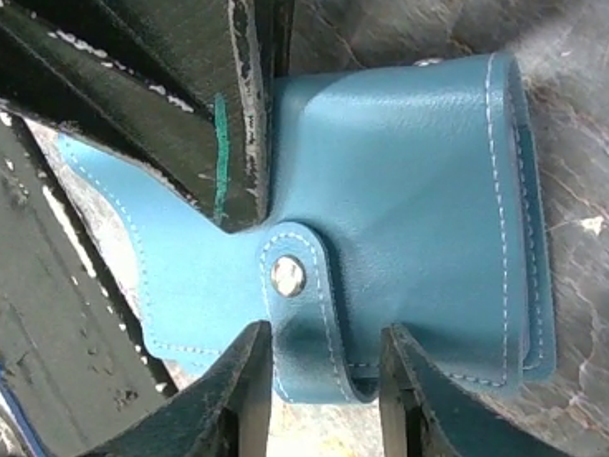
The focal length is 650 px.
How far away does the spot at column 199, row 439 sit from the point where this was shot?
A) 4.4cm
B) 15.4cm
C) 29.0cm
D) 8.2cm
D)
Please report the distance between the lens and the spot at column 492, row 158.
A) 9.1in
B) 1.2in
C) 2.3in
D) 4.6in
D)
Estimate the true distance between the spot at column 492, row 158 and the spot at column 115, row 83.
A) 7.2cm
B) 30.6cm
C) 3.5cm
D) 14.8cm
A)
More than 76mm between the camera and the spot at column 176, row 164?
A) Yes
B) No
A)
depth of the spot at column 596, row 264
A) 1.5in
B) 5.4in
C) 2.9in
B)
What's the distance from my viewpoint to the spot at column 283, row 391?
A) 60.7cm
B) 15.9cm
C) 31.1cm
B)
